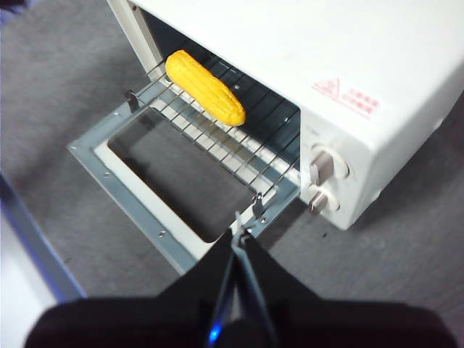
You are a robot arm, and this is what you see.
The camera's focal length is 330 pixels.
Ignore everything else; how wide is the corn at column 205, row 88 (millimeters)? Roughly is fine. Leave out the unit.
Answer: 37
